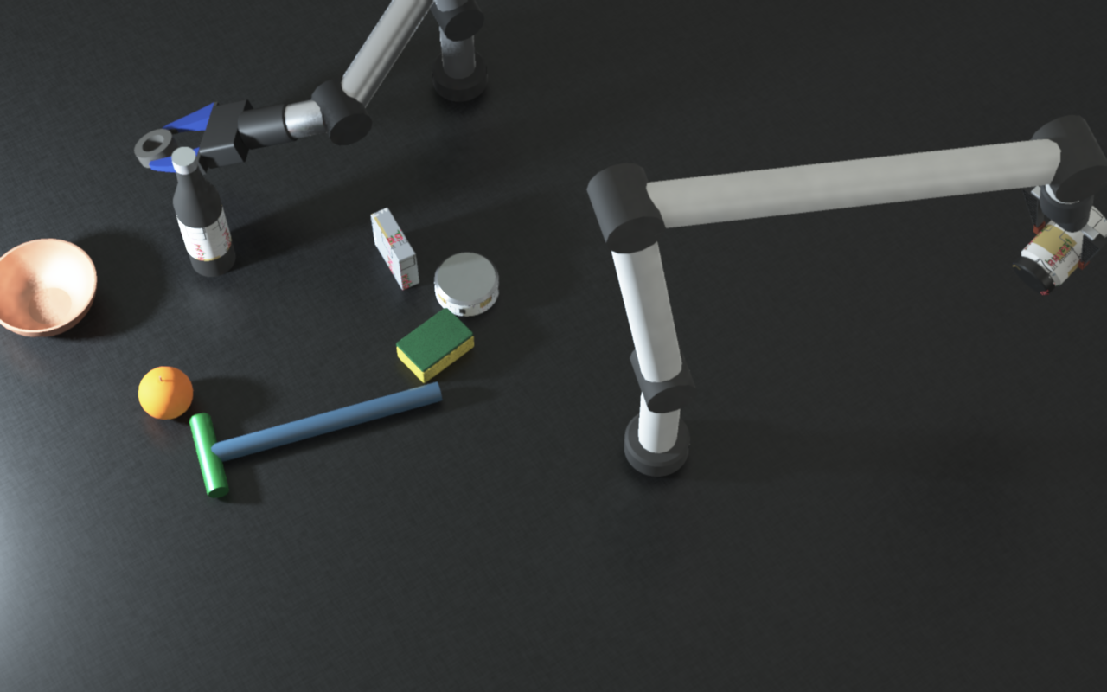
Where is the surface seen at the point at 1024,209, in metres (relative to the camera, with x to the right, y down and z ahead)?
(0.648, -0.188, 2.539)

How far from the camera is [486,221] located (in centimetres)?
253.2

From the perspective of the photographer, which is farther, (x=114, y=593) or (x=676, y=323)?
(x=676, y=323)

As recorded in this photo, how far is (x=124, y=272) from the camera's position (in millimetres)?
2490

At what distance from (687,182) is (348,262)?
76.2 centimetres

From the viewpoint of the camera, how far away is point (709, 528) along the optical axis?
7.527 feet

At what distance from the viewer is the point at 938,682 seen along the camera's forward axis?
2191 mm

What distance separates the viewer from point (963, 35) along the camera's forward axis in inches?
106.15

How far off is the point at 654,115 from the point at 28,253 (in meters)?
0.884

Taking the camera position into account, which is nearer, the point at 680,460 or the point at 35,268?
the point at 680,460

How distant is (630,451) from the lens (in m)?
2.314

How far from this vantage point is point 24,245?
244.7 centimetres

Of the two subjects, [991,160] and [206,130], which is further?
[206,130]

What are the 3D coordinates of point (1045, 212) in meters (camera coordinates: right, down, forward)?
(0.544, -0.148, 2.041)

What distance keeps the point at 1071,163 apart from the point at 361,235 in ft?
3.316

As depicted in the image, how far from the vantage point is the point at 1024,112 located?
2624 mm

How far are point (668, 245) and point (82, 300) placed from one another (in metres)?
0.789
